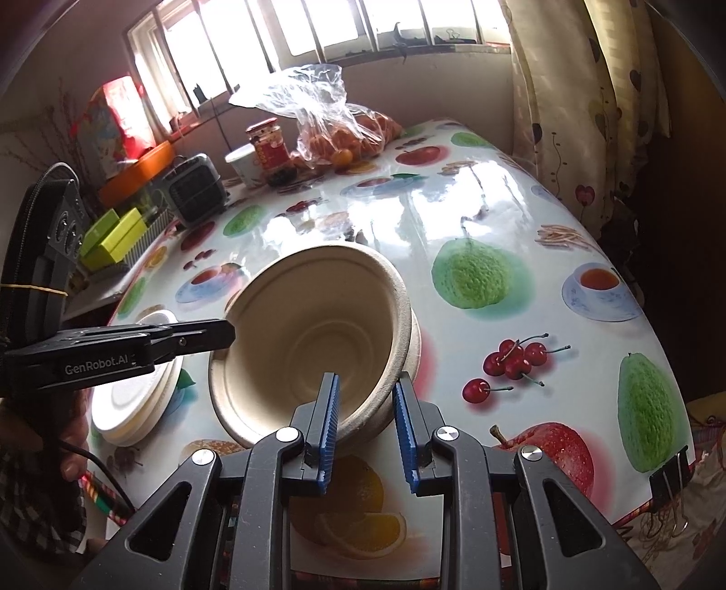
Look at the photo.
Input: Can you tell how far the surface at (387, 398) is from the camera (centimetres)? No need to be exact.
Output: Estimated at 11 cm.
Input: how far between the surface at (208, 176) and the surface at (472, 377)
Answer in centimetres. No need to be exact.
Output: approx 57 cm
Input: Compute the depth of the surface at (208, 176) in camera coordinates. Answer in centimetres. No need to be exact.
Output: Depth: 45 cm.
